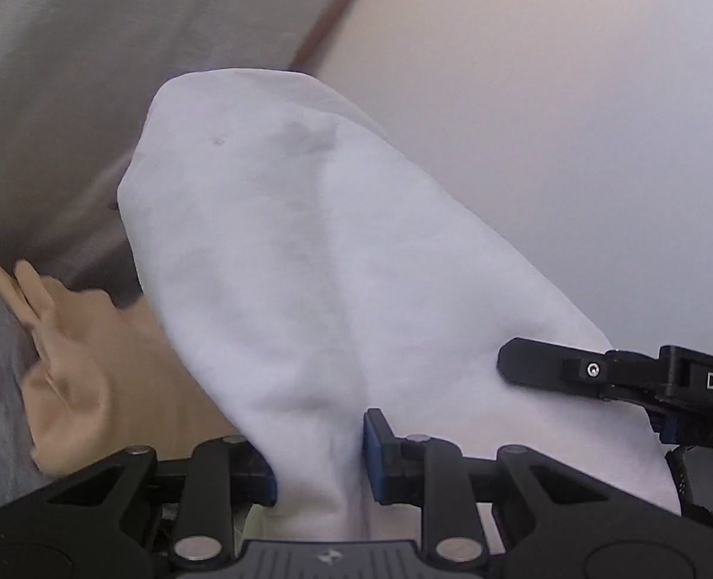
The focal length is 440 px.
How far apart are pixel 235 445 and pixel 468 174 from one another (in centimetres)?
30.7

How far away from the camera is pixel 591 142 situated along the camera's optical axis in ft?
0.97

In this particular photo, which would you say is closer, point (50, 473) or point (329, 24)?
point (50, 473)

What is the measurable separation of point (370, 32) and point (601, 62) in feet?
0.69

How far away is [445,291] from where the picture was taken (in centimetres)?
16.6

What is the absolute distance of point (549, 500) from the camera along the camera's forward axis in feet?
0.22

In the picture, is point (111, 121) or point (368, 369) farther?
point (111, 121)

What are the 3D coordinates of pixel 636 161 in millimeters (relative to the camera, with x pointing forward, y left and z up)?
(278, -212, 100)

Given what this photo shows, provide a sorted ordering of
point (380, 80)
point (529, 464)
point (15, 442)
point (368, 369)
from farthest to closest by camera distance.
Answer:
point (380, 80), point (15, 442), point (368, 369), point (529, 464)

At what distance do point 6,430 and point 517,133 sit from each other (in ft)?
1.33

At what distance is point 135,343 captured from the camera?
24.8 cm

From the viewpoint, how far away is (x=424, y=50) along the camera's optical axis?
35.1 cm

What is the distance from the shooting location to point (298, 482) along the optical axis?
4.21 inches

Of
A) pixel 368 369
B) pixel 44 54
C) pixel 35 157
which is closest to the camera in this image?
pixel 368 369

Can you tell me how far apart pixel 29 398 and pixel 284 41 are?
35.8 centimetres

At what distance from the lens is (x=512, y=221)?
1.092 feet

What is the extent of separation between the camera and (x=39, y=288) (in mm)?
262

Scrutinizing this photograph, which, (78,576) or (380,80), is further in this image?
(380,80)

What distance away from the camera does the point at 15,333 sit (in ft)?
0.76

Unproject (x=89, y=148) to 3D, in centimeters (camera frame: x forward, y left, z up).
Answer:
(30.7, 21.7, 12.2)

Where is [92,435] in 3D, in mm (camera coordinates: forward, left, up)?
(177, 126, -68)

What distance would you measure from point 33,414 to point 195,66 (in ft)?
0.96

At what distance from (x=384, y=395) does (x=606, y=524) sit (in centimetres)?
9.5
